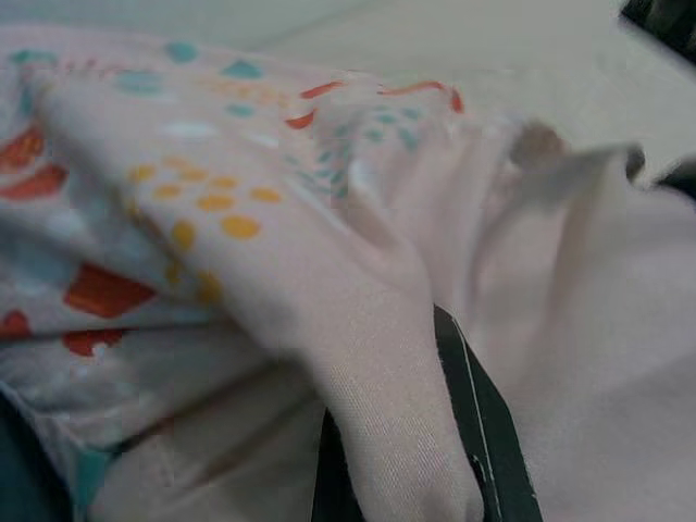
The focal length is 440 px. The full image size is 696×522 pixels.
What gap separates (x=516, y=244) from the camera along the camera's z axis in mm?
121

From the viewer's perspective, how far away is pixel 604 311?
0.337 feet

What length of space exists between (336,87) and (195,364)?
0.357ft

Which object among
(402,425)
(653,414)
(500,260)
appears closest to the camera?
(402,425)

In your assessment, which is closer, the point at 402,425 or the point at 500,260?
the point at 402,425

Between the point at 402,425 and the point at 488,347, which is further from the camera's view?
the point at 488,347

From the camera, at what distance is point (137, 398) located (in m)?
0.105

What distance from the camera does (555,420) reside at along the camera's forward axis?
0.082m

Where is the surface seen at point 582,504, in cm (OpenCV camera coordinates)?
(3.9, 4.2, 7.6)

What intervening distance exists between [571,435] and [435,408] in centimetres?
3.6

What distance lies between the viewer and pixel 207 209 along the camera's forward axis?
0.075 m

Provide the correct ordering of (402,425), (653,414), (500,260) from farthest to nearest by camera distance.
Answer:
1. (500,260)
2. (653,414)
3. (402,425)

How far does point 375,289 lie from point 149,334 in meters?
0.066

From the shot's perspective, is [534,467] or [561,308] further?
[561,308]

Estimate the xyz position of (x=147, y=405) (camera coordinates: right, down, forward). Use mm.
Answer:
(-49, 34, 105)

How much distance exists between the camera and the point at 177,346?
98mm

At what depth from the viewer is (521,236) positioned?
0.122 metres

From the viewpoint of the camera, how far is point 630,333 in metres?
0.100

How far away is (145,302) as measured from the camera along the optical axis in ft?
0.325

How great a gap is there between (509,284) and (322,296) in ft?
0.208

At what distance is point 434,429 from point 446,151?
10.3cm

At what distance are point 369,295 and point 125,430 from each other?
0.077 m

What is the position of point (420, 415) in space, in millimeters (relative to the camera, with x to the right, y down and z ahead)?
(9, 21, 62)
